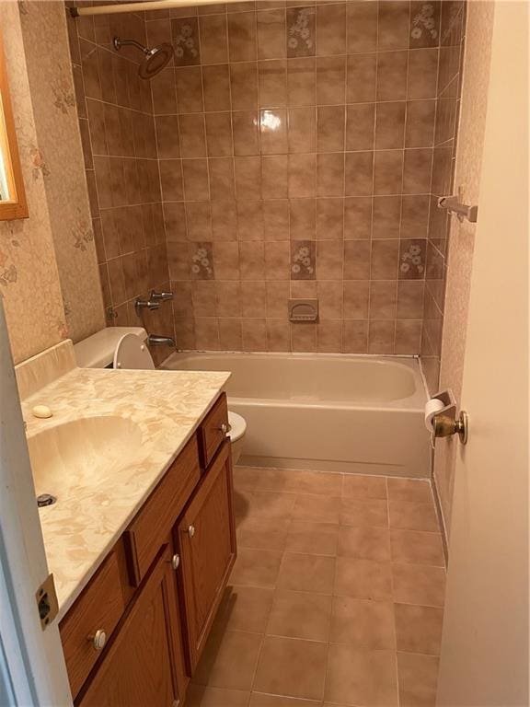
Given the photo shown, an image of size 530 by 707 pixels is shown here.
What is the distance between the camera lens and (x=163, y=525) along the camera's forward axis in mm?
1166

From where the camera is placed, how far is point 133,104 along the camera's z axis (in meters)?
2.73

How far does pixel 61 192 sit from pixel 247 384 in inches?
68.9

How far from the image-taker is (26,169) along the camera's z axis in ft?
4.98

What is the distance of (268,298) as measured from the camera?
3240mm

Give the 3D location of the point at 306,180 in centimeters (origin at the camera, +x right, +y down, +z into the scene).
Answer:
(24, -99, 297)

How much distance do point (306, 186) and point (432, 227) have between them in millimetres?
739

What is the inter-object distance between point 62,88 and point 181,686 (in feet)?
6.40

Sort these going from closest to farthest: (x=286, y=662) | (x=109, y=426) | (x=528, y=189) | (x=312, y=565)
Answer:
(x=528, y=189)
(x=109, y=426)
(x=286, y=662)
(x=312, y=565)

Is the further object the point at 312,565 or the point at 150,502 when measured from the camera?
the point at 312,565

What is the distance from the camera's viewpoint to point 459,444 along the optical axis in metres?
1.02

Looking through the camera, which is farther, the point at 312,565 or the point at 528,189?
the point at 312,565

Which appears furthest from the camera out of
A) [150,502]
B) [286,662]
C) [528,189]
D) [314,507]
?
[314,507]

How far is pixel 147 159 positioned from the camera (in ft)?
9.64

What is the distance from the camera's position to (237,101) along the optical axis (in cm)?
291

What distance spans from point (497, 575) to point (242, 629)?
126cm

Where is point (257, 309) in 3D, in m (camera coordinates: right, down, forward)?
(-0.05, -0.27, 3.28)

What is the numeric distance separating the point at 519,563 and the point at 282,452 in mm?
2120

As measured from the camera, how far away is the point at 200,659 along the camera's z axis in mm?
1638

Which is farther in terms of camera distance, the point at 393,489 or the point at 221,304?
the point at 221,304

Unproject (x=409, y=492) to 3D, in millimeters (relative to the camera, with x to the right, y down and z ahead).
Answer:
(687, 665, 2486)

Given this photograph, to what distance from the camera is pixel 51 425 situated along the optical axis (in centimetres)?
133

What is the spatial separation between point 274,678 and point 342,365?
6.40 feet
